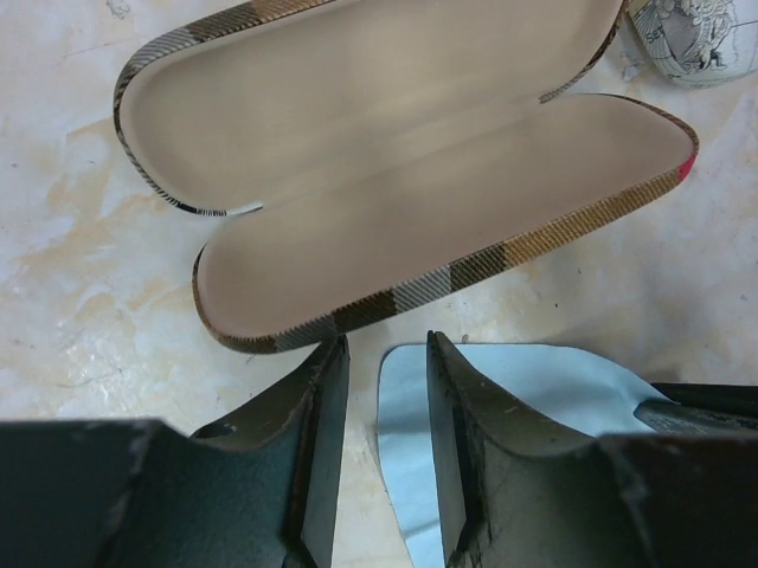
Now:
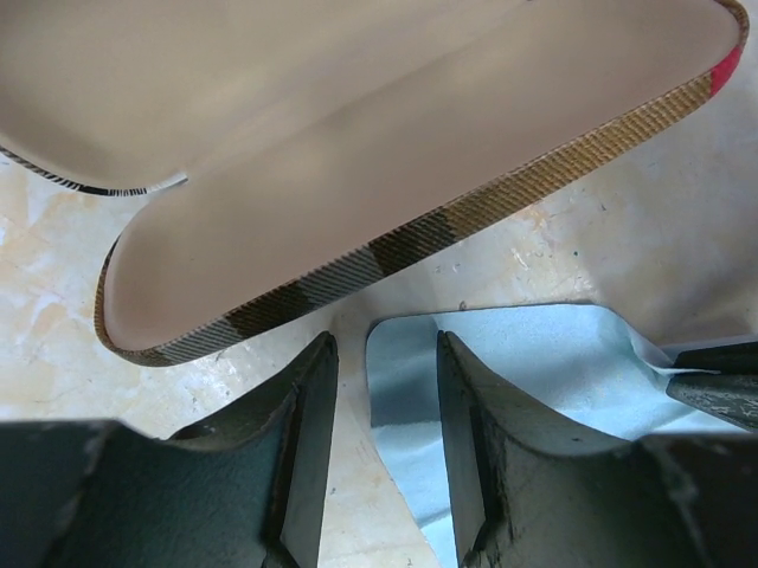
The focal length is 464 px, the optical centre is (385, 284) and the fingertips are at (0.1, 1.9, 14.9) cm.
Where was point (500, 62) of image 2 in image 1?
[521, 144]
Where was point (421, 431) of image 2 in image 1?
[419, 442]
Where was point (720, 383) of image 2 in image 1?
[680, 412]
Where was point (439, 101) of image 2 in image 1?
[475, 167]
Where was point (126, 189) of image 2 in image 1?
[210, 210]
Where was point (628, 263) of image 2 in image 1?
[595, 317]
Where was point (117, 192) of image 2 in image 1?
[203, 211]
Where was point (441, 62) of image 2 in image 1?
[476, 139]
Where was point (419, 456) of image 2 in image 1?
[413, 468]
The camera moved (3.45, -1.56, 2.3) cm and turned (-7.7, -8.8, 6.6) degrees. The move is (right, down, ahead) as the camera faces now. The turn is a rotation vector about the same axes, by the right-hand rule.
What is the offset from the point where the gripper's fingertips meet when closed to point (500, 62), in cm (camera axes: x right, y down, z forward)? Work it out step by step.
In image 1: (521, 144)
Lens distortion: small
Corrected for the turn = (521, 144) rotated by (7.7, 8.8, -6.6) degrees = (590, 41)
Disparity in x = 590 - 500 = 90 px
Pixels from centre = 590 - 385 = 205 px
Depth = (focal length * move right - pixels from centre * move ahead) / disparity = (464 * 3.45 - 205 * 2.3) / 90 = (1600.8 - 471.5) / 90 = 1129.3 / 90 = 12.5 cm
Right of the camera = (x - centre x) * depth / focal length = (500 - 385) * 12.5 / 464 = 3.1 cm
Down from the camera = (y - centre y) * depth / focal length = (62 - 284) * 12.5 / 464 = -6.0 cm
Offset = (right, down, depth) - fingertips = (3.1, -6.0, 12.5) - (0.1, 1.9, 14.9) = (3.0, -7.9, -2.4) cm
Between the fingers? no
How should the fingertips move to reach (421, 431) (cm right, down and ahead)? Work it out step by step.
In image 1: (419, 442)
Lens distortion: small
Corrected for the turn = (419, 442) rotated by (7.7, 8.8, -6.6) degrees = (504, 369)
Disparity in x = 504 - 421 = 83 px
Pixels from centre = 504 - 385 = 119 px
Depth = (focal length * move right - pixels from centre * move ahead) / disparity = (464 * 3.45 - 119 * 2.3) / 83 = (1600.8 - 273.7) / 83 = 1327.1 / 83 = 16.0 cm
Right of the camera = (x - centre x) * depth / focal length = (421 - 385) * 16.0 / 464 = 1.2 cm
Down from the camera = (y - centre y) * depth / focal length = (431 - 284) * 16.0 / 464 = 5.1 cm
Offset = (right, down, depth) - fingertips = (1.2, 5.1, 16.0) - (0.1, 1.9, 14.9) = (1.1, 3.2, 1.1) cm
Between the fingers? no
